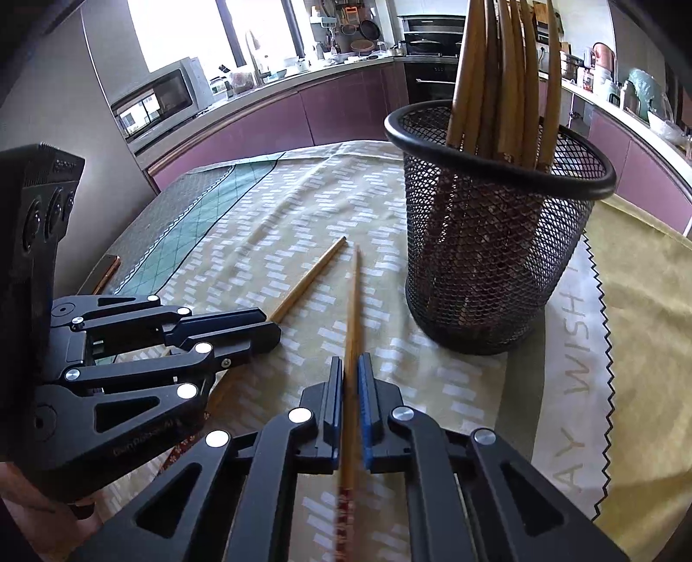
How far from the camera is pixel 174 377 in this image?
0.282ft

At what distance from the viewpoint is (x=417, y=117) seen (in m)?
0.09

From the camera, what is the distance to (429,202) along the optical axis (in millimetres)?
80

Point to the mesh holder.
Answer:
[488,259]

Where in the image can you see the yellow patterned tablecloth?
(277,224)

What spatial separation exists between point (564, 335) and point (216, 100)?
4.140 ft

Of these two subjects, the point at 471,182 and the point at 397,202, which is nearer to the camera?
the point at 471,182

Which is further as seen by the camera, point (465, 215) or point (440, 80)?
point (440, 80)

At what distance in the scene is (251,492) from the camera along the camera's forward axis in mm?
48

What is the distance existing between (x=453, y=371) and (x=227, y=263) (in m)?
0.18

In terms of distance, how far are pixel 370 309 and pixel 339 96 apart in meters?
1.47

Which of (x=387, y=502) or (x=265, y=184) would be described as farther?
(x=265, y=184)

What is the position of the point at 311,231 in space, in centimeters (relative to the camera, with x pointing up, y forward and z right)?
(5.4, 20.3, -2.8)

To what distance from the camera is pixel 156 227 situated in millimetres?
295

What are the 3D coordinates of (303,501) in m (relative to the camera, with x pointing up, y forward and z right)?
(-0.091, 0.093, -0.019)

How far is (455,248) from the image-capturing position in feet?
0.27

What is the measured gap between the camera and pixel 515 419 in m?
0.10

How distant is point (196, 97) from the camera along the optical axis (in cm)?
60.8

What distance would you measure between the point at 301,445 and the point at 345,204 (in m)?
0.19
